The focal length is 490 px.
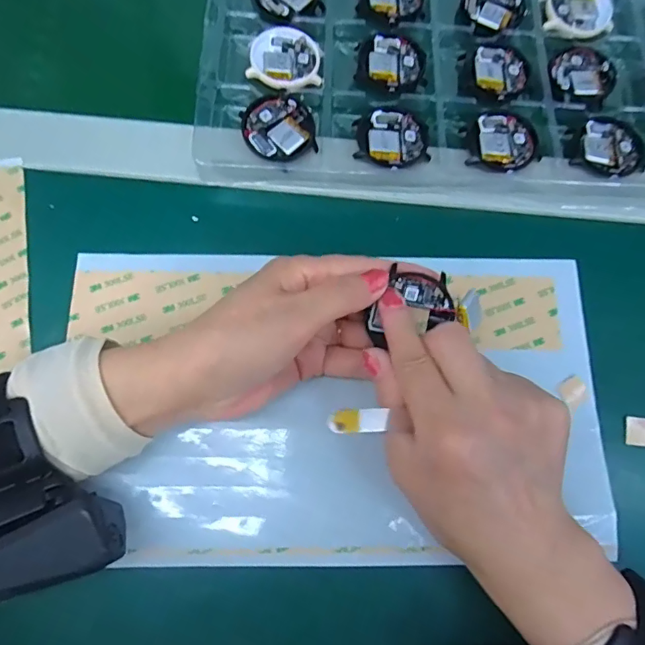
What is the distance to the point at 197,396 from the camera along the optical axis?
22.7 cm

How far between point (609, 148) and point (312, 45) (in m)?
0.205

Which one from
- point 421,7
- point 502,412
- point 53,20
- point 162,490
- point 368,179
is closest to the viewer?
point 502,412

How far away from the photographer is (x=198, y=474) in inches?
10.55

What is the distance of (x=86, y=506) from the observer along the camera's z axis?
0.217m

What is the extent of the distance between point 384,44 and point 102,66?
1.084 ft

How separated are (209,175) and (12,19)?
28.0cm

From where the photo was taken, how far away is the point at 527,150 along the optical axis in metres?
0.311

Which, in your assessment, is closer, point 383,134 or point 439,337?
point 439,337

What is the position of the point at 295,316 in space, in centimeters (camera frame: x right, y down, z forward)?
(-1.2, -0.3, 21.9)

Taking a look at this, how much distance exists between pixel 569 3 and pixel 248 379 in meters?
0.348

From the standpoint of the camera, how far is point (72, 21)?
46.0 centimetres

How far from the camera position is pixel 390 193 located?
311mm

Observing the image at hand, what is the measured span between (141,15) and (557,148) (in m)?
0.440

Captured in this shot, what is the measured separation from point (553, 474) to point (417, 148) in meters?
0.203

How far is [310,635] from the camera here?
0.864 feet

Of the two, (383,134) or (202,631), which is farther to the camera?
(383,134)

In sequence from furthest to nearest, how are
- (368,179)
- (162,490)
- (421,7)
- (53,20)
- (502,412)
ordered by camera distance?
(53,20), (421,7), (368,179), (162,490), (502,412)

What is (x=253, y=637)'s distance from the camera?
26.4cm

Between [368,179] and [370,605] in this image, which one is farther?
[368,179]

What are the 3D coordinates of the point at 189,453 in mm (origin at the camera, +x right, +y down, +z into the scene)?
(-72, 70, 266)

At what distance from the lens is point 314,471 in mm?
280

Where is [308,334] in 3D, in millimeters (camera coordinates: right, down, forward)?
(-7, 6, 223)
